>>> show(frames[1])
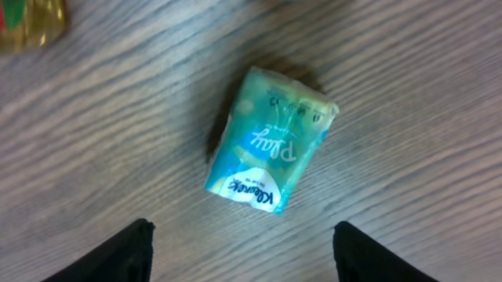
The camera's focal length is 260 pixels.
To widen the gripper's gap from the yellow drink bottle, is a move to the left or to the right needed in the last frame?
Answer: right
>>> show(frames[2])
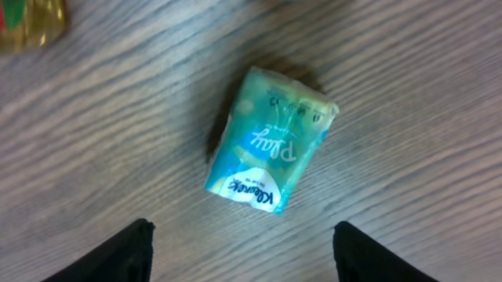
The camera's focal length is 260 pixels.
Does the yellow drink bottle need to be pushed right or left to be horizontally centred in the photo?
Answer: right
